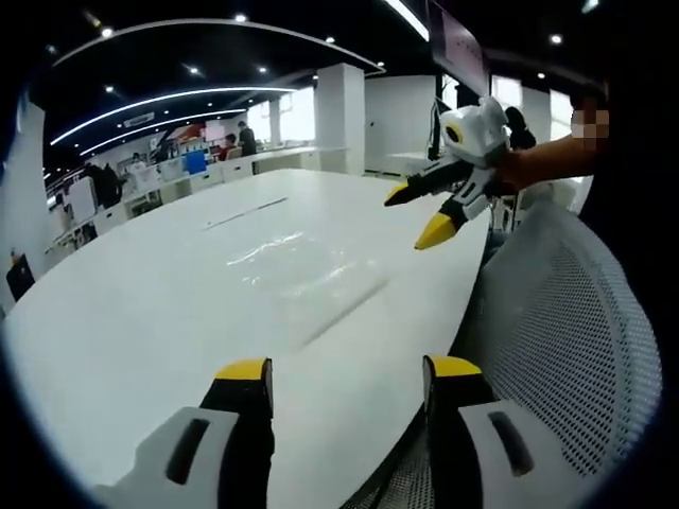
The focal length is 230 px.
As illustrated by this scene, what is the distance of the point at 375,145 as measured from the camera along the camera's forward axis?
15.387ft

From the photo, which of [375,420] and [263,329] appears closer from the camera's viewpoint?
[375,420]

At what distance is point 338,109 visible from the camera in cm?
366.2

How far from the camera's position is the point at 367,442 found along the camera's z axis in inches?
5.22

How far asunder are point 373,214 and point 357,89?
441.2 centimetres

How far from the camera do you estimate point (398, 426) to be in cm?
14.3

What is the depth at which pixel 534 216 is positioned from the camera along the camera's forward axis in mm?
232

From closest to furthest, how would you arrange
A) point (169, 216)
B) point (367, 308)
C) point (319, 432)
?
point (319, 432) < point (367, 308) < point (169, 216)

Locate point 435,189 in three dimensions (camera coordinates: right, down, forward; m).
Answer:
(0.118, -0.087, 0.270)

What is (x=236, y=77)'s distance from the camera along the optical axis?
3450 millimetres

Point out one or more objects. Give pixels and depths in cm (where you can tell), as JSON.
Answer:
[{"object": "white table", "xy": [127, 318]}, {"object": "grey mesh chair", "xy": [562, 350]}, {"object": "bag", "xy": [307, 281], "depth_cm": 32.6}]

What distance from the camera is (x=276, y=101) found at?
4731 millimetres

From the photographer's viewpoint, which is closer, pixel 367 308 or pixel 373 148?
pixel 367 308

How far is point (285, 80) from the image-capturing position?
4.056 metres

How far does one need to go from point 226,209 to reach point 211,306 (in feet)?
1.601

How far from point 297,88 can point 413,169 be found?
430.0 centimetres

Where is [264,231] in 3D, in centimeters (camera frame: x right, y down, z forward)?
(-18.3, -5.3, 48.6)

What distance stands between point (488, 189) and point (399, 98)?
505.5 centimetres
